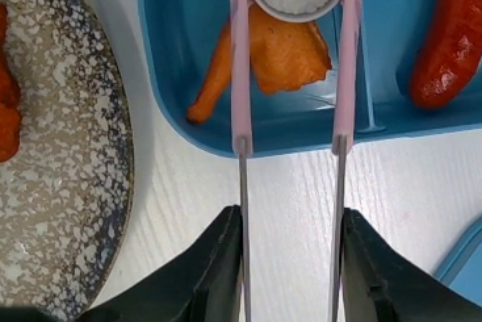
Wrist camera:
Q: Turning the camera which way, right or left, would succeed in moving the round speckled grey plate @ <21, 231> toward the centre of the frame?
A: left
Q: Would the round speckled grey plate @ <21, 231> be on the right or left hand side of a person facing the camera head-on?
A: right
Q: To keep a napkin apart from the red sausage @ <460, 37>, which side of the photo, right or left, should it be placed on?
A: left
